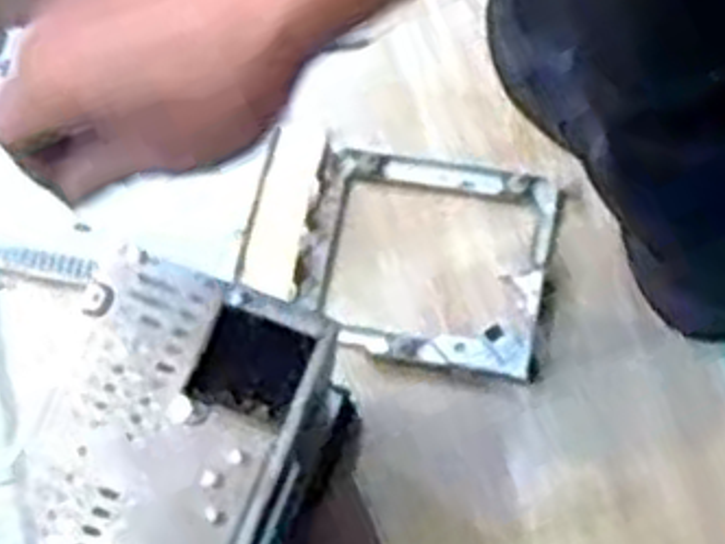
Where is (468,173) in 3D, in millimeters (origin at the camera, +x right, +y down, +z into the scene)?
(62, -57, 805)

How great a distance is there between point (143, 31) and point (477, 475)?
373 mm

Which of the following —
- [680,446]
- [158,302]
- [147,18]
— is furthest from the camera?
[680,446]

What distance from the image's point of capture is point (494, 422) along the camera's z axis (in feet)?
2.463

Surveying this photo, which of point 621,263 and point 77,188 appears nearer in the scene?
point 77,188

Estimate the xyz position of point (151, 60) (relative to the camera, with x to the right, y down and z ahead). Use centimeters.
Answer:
(-6.5, -6.6, 44.2)

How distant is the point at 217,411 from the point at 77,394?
0.187ft

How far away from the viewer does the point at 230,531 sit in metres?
0.556

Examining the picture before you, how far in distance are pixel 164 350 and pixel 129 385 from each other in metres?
0.020

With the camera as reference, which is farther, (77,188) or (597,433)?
(597,433)

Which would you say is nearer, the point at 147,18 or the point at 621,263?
the point at 147,18

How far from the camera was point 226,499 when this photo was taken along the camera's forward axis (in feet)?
1.836

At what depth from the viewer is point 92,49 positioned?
44.9cm

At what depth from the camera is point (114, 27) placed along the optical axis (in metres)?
0.453

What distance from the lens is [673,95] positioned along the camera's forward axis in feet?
2.049

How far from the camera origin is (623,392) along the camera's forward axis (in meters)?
0.749

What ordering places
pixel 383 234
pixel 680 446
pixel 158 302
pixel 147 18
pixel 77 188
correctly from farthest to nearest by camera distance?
pixel 383 234 > pixel 680 446 > pixel 158 302 > pixel 77 188 > pixel 147 18

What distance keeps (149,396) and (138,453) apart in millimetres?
24

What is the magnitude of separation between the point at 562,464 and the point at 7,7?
443mm

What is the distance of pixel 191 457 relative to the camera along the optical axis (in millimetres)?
567

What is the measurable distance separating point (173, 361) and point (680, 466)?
300mm

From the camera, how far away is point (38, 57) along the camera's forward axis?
1.497 feet

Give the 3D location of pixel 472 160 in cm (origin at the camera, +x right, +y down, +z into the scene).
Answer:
(6.4, -6.5, 80.5)
